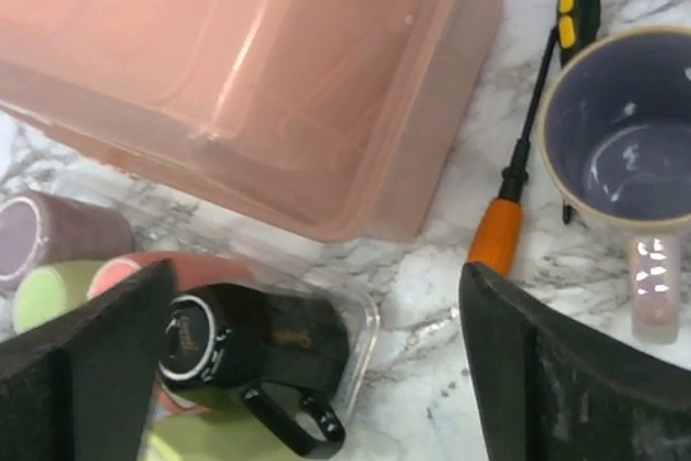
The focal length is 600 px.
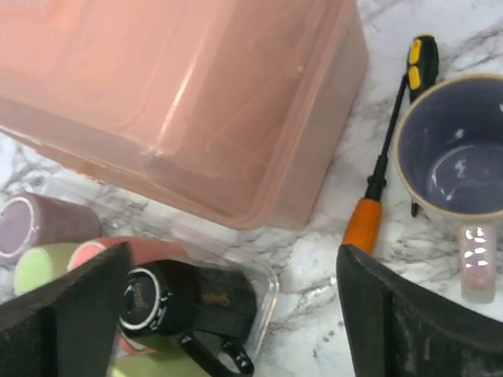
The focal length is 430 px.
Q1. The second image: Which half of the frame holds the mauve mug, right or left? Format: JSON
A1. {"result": "right"}

